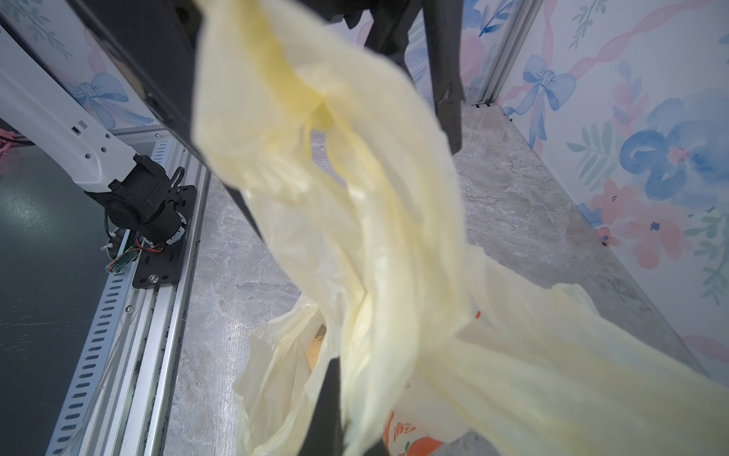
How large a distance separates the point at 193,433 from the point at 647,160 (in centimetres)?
74.4

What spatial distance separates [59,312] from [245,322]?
0.298 m

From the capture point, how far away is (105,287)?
0.417 m

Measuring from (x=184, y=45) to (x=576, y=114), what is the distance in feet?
2.175

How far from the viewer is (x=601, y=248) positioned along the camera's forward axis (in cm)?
44.5

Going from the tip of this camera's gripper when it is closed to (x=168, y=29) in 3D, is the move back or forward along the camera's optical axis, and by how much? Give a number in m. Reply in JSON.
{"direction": "back", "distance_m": 0.039}

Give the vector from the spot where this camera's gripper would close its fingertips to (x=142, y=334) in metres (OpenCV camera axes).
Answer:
(-0.309, 0.098, 0.286)

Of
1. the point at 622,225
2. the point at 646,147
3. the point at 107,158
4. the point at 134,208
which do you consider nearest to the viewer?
the point at 107,158

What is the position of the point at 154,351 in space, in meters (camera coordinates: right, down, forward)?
(-0.280, 0.166, 0.369)

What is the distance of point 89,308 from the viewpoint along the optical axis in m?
0.402

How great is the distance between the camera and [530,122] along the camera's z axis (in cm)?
58.8

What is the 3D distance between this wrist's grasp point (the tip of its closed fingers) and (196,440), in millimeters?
351

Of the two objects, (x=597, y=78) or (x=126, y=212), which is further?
(x=597, y=78)

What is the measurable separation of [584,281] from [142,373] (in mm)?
683

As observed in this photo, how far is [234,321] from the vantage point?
0.389 metres

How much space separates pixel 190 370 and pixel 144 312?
122mm

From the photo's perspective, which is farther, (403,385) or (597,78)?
(597,78)

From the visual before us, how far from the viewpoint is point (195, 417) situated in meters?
0.329

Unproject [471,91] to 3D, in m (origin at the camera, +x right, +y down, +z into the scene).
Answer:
(0.330, -0.343, 0.686)

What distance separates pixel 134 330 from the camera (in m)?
0.382

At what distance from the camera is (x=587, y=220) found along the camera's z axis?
19.36 inches

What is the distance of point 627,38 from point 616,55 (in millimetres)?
22

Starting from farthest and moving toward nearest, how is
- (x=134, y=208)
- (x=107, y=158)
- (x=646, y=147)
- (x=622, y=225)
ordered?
(x=622, y=225), (x=646, y=147), (x=134, y=208), (x=107, y=158)

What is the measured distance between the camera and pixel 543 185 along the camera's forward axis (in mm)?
515

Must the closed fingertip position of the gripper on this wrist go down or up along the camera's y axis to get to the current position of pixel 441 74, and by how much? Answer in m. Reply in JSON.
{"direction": "up", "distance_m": 0.103}

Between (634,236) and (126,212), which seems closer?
(126,212)

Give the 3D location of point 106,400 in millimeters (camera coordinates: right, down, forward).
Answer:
(-321, 214, 338)
